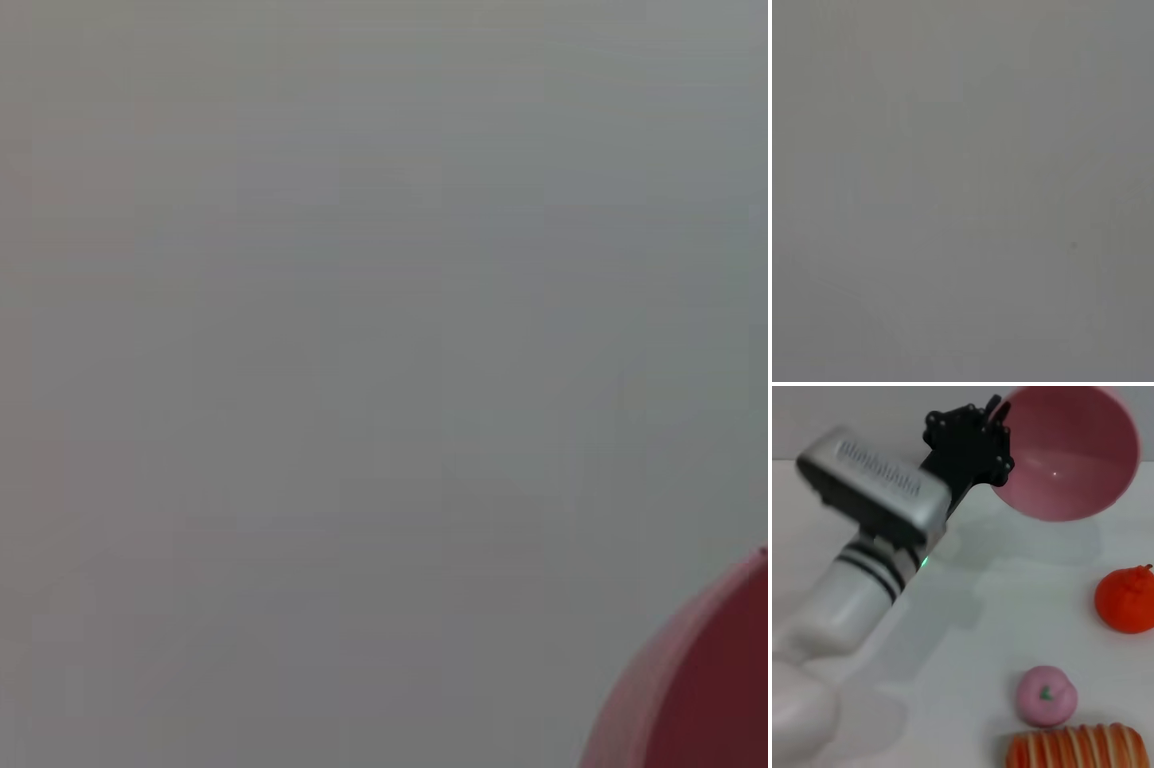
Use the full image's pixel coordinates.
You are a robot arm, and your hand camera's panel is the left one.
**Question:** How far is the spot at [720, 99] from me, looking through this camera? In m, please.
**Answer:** 0.653 m

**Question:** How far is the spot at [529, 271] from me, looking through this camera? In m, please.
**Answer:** 0.525 m

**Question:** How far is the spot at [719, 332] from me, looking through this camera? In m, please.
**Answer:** 0.588 m

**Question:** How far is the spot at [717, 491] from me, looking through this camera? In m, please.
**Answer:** 0.546 m

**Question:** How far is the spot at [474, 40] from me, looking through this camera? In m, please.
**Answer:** 0.550 m

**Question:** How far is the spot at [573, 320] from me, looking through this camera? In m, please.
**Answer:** 0.531 m

